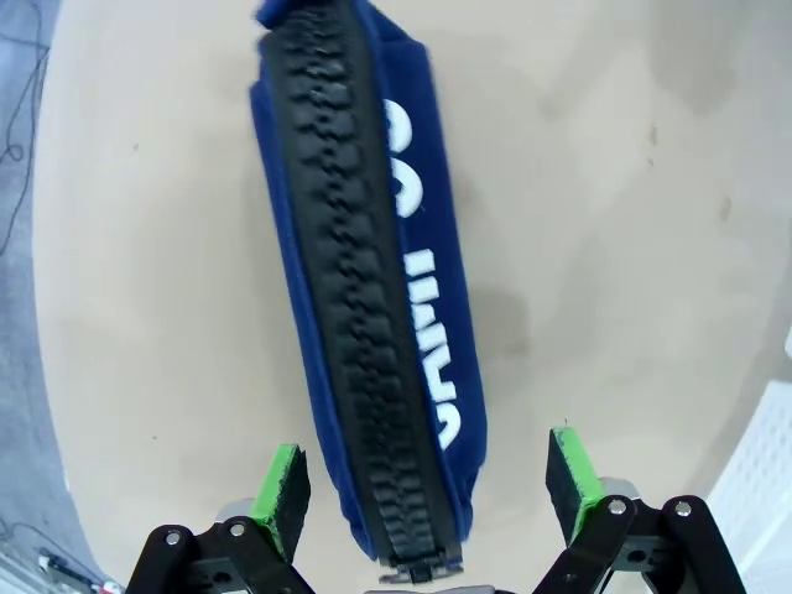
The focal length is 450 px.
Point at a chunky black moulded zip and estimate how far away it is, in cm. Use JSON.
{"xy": [317, 55], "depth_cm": 9.7}
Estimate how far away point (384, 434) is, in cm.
11.6
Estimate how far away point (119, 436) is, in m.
0.24
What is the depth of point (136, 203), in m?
0.19
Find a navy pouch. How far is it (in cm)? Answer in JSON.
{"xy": [342, 93], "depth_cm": 9.7}
